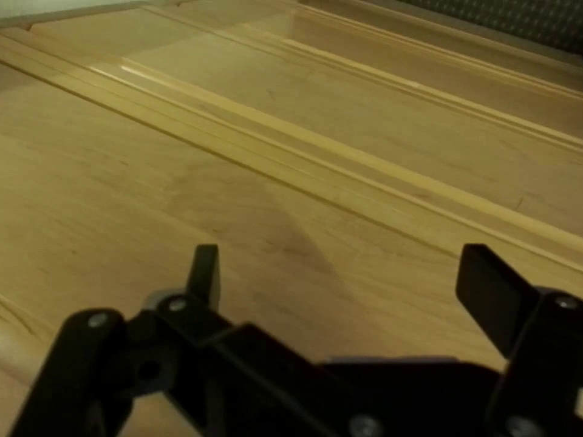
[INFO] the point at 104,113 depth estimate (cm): 31.2
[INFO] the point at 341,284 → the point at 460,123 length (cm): 32.1
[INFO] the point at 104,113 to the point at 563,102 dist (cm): 63.8
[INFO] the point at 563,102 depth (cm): 66.9
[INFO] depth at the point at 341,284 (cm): 23.4
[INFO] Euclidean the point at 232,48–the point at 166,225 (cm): 34.0
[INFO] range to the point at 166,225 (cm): 23.4
